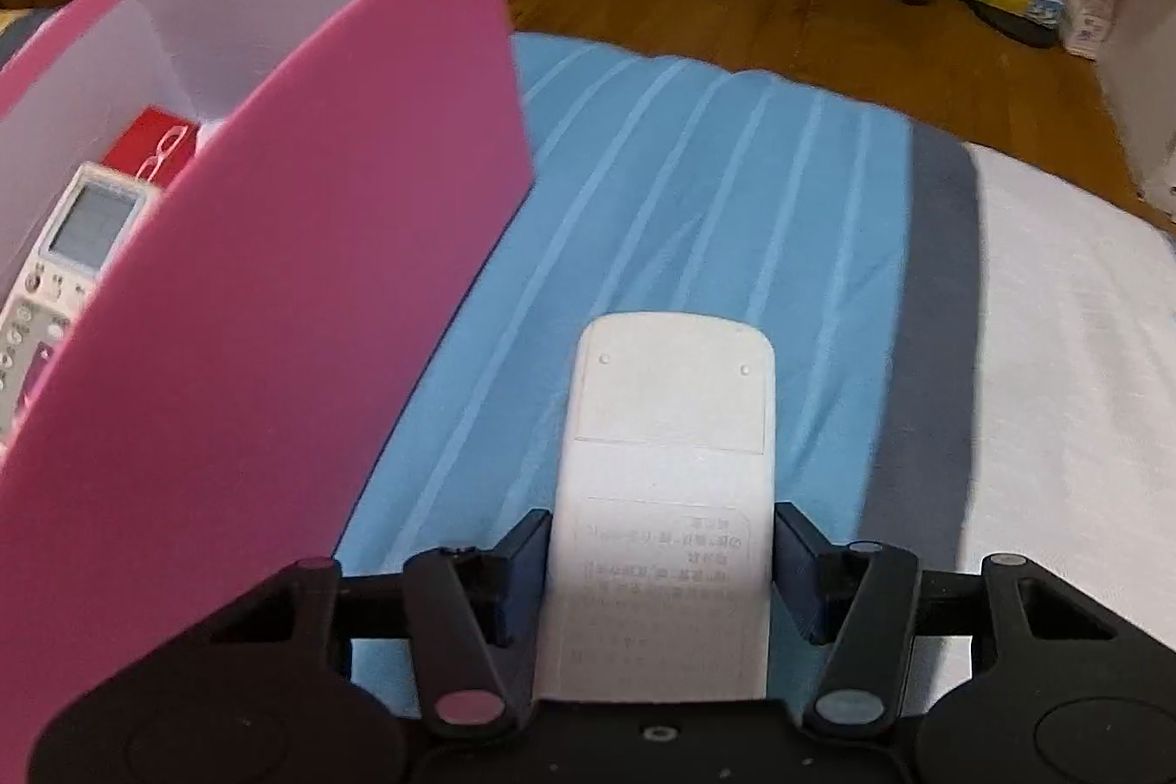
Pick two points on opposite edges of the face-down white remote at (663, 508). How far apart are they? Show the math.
Actual size: about 4.4 cm
Endpoints: (555, 503), (773, 514)
Size in pixels = sqrt((773 - 555)^2 + (514 - 503)^2) = 218 px
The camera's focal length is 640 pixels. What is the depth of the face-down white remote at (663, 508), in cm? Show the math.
Distance from the camera = focal length * actual size / size in pixels = 640 * 4.4 / 218 = 12.9 cm
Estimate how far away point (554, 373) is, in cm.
19.2
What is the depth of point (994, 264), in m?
0.220
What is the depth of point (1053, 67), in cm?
110.5
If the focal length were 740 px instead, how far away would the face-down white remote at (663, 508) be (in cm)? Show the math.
Distance from the camera = focal length * actual size / size in pixels = 740 * 4.4 / 218 = 14.9 cm
